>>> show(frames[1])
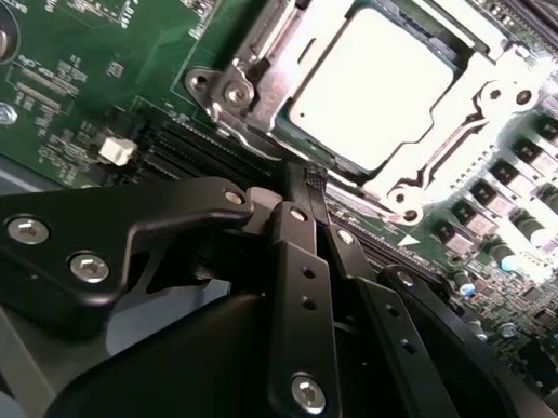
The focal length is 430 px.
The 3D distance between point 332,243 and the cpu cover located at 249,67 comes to 61 mm.
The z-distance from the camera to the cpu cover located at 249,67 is 135 mm.
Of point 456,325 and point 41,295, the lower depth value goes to point 41,295.
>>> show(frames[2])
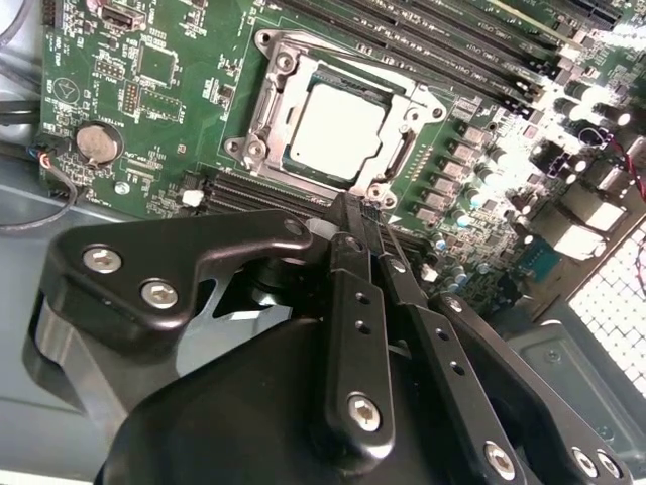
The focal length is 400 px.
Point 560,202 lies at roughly 238 mm from the camera.
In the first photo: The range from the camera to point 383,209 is 167 mm.
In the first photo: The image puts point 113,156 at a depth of 135 mm.
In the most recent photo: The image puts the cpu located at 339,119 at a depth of 201 mm.
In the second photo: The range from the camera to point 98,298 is 67 mm.
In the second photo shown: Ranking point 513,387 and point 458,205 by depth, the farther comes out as point 458,205.
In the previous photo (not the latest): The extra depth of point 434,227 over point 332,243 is 53 mm.
